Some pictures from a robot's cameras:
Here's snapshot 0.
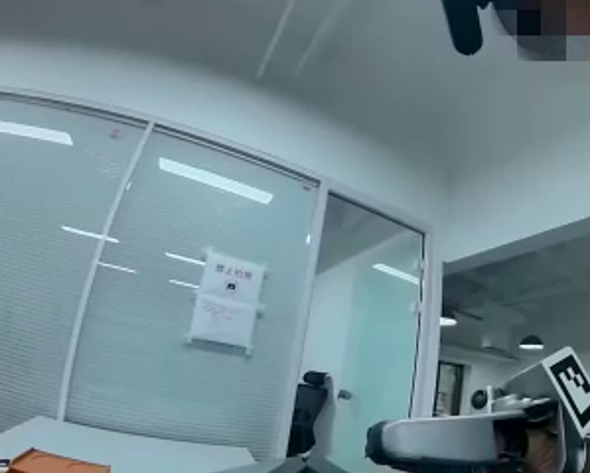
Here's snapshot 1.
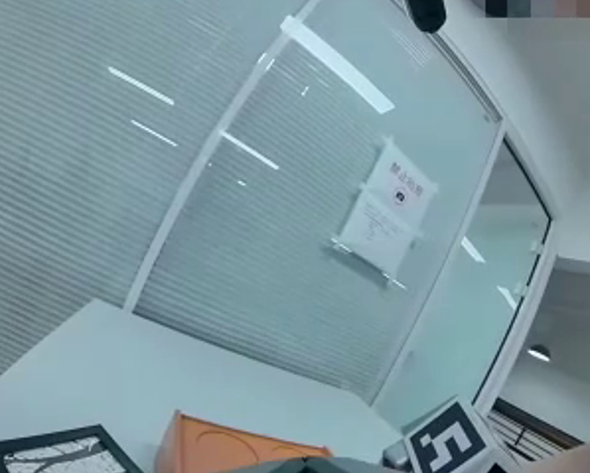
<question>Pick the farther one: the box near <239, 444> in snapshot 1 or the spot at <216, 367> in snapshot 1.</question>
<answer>The spot at <216, 367> in snapshot 1</answer>
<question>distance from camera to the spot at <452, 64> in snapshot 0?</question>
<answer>2.05 m</answer>
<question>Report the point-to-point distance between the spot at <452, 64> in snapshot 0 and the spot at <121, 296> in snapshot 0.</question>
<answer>2.69 m</answer>
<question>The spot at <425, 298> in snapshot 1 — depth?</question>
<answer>1.27 m</answer>
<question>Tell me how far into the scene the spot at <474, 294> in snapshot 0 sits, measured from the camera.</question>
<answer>4.35 m</answer>
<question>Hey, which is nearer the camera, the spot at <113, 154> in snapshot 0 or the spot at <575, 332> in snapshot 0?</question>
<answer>The spot at <113, 154> in snapshot 0</answer>
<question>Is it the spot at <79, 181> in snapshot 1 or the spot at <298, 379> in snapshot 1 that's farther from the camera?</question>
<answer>The spot at <298, 379> in snapshot 1</answer>
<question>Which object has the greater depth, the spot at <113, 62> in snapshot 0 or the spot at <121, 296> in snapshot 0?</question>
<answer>The spot at <113, 62> in snapshot 0</answer>
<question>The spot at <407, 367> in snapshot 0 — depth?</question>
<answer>1.80 m</answer>
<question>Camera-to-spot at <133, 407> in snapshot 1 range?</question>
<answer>0.39 m</answer>
